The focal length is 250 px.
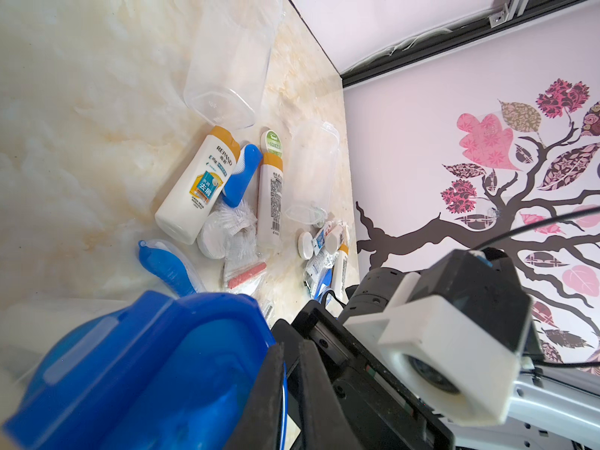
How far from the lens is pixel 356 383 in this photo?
0.143 m

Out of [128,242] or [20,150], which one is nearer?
[20,150]

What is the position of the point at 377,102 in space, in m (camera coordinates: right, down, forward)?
(0.244, -0.363, 0.798)

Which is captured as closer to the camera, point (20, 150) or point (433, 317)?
point (433, 317)

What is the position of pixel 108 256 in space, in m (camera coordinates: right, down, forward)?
(-0.137, 0.021, 0.174)

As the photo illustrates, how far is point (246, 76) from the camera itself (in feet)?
0.767

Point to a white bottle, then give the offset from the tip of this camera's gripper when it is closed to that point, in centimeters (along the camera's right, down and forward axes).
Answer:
(198, 183), offset (-8.7, -8.3, 12.4)

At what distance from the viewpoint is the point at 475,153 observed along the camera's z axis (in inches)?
27.27

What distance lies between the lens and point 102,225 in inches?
6.74

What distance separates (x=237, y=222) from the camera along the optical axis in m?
0.274

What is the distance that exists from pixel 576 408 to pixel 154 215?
1.225ft

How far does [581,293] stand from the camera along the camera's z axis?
61.4 cm

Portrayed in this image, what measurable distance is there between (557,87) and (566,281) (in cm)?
43.0

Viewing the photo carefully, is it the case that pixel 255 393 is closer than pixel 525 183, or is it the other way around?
pixel 255 393

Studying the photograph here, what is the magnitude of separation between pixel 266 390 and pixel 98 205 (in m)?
0.174

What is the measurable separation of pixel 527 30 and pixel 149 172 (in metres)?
0.911

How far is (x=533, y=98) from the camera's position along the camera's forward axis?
63.6 centimetres

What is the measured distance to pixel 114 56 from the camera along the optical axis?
183 mm

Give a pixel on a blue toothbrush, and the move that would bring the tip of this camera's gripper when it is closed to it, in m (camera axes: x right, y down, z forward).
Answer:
[242,175], offset (-0.064, -0.103, 0.199)
